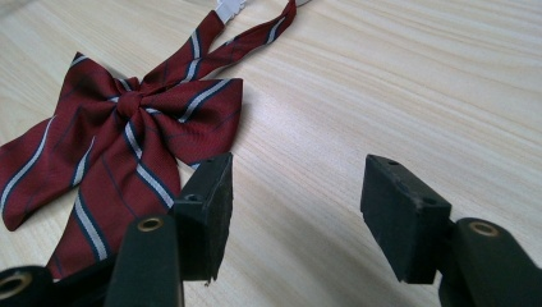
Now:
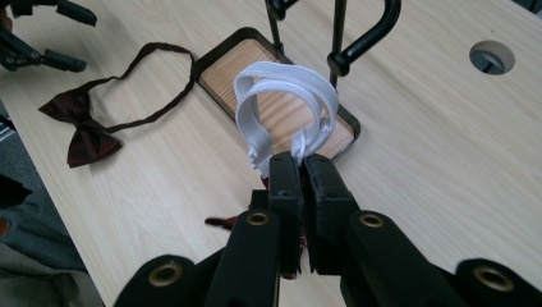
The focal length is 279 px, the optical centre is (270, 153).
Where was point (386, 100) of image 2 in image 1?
out of view
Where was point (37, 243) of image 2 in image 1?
out of view
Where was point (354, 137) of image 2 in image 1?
out of view
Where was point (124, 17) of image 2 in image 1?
out of view
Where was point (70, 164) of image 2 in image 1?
out of view
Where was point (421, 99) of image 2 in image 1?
out of view
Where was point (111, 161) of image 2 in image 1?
out of view
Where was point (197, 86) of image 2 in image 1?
out of view
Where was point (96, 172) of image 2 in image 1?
out of view
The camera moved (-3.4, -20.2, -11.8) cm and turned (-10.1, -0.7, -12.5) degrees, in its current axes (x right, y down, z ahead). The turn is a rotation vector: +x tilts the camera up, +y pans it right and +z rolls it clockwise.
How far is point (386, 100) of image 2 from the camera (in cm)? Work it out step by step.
In image 1: out of view, so can't triangulate
Estimated depth ~ 32.8 cm
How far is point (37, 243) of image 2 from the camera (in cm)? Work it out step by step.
In image 1: out of view, so can't triangulate
Estimated depth ~ 38.3 cm
